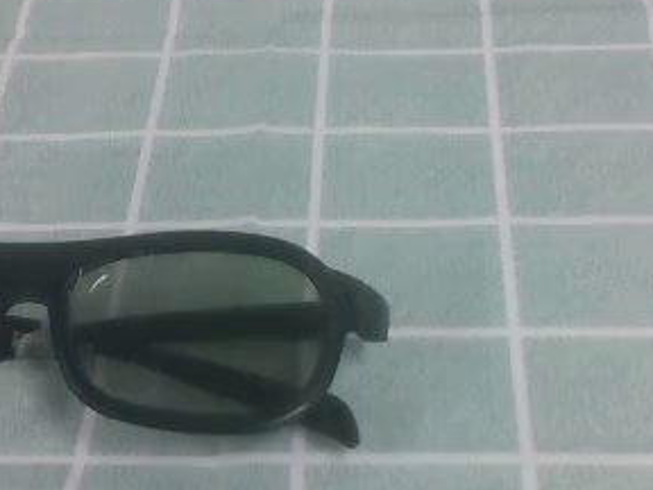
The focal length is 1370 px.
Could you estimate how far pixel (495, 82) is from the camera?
46.8cm

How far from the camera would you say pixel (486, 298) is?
37.7cm

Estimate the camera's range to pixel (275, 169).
43.1cm

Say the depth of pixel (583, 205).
41.1cm

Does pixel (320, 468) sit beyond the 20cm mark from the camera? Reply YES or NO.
YES

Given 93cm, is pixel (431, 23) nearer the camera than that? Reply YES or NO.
YES

